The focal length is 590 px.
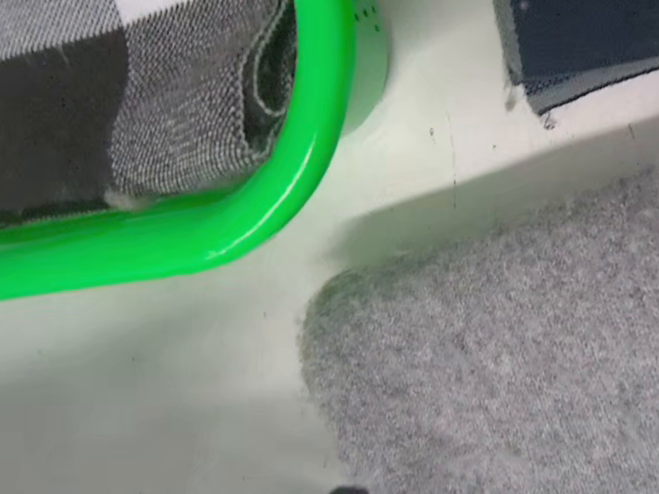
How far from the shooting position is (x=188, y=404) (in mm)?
324

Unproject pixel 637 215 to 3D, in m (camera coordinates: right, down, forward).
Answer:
(0.100, -0.009, 0.177)

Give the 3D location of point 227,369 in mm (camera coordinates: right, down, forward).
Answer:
(-44, 52, 308)

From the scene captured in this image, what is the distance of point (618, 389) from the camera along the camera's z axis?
0.598 feet

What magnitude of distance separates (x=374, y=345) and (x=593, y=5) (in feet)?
0.444

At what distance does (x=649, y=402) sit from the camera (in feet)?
0.584

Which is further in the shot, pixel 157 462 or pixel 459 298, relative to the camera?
pixel 157 462

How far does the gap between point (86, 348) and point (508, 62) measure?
0.258 m

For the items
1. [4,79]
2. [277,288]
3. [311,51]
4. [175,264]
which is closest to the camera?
[311,51]

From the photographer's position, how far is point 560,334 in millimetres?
189

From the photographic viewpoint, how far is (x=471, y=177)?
0.229 meters

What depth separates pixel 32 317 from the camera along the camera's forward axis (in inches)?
14.13

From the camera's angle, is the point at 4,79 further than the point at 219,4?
Yes

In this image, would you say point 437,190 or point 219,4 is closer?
point 219,4

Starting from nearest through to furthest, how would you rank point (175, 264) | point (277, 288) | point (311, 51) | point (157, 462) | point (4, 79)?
point (311, 51) < point (175, 264) < point (4, 79) < point (277, 288) < point (157, 462)

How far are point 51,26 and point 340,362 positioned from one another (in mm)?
149

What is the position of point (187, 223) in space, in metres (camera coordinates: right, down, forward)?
(-0.037, -0.007, 0.175)

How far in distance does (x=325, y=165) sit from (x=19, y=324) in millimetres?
268

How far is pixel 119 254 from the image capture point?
18.5cm

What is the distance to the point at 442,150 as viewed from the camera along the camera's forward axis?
23.4 cm

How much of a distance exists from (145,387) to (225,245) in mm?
187

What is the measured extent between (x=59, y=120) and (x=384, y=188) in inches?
4.69

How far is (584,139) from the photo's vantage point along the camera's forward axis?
201mm
